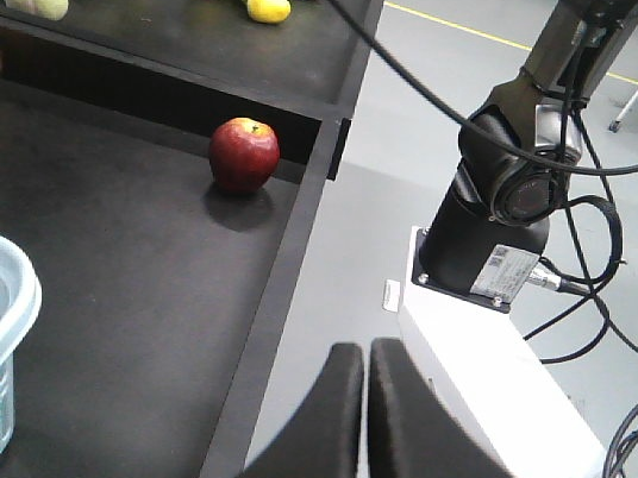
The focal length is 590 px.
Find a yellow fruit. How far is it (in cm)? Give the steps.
Location: (268, 7)
Edges: (246, 7), (289, 7)
Span in the image = 289 - 246 = 43 px
True span ≈ 7.7 cm
Distance from the camera = focal length × true span / span in the image = 590 × 7.7 / 43 = 105.7 cm
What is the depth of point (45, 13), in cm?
83.5
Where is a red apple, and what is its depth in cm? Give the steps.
Location: (244, 151)
Edges: (244, 118), (244, 193)
Span in the image = 193 - 118 = 75 px
True span ≈ 8.4 cm
Distance from the camera = focal length × true span / span in the image = 590 × 8.4 / 75 = 66.1 cm
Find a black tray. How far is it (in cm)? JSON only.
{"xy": [168, 275], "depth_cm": 56.4}
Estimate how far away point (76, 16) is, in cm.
90.3
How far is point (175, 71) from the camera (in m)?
0.713
